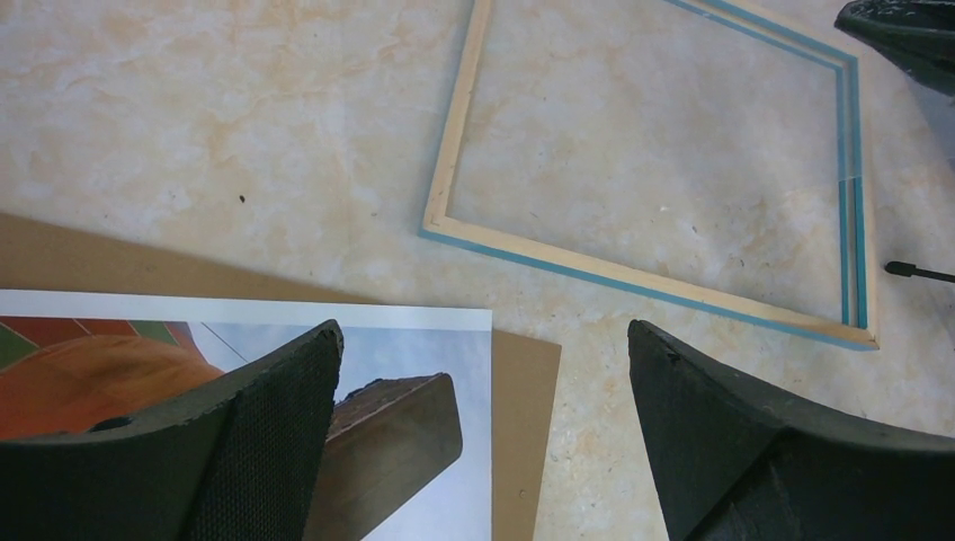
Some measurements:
### Estimate the distance between the fingertips and the brown backing board located at x=54, y=258. In centimeters, please.
around 31.5 cm

